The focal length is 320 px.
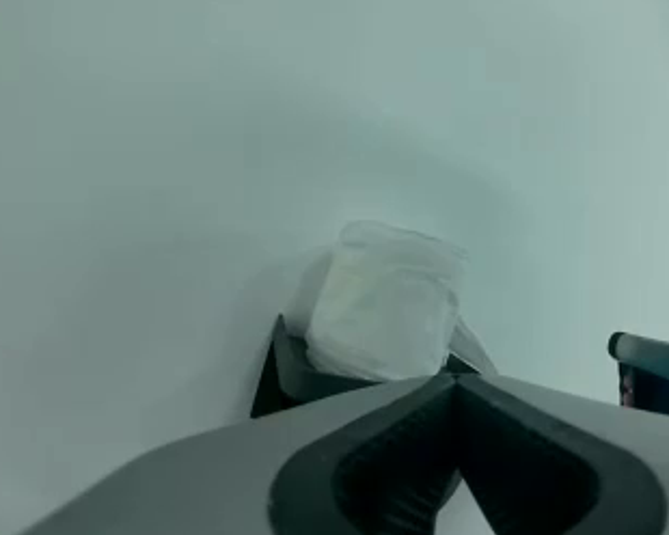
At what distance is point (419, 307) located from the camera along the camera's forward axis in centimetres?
19.9

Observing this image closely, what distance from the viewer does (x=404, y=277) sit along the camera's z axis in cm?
20.3

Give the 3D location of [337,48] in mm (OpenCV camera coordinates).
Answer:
(-8, -193, 258)

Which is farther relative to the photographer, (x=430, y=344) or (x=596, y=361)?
(x=596, y=361)

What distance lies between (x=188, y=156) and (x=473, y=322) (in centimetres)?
31.1

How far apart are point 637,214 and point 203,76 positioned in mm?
681

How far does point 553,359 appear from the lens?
38.8cm

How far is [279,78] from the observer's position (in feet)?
0.828

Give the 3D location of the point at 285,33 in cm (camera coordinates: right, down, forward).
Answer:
(-5.4, -19.5, 24.6)

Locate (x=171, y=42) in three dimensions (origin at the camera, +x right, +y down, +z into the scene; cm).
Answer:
(-14.1, -16.8, 22.7)

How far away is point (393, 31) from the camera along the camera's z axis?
10.51 inches

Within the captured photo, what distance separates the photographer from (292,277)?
0.285 m

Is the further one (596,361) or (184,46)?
(596,361)

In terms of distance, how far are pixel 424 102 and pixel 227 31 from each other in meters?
0.189

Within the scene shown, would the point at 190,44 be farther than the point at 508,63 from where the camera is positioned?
No

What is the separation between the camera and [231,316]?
278mm

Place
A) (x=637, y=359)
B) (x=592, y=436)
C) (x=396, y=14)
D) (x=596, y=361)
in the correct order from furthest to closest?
1. (x=596, y=361)
2. (x=396, y=14)
3. (x=637, y=359)
4. (x=592, y=436)

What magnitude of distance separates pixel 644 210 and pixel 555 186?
298mm

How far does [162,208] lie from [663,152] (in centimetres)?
85.7

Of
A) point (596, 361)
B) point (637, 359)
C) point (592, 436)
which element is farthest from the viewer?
point (596, 361)

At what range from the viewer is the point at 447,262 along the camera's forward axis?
0.206m

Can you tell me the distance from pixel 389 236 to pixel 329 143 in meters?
0.110

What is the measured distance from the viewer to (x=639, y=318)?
45.7 centimetres
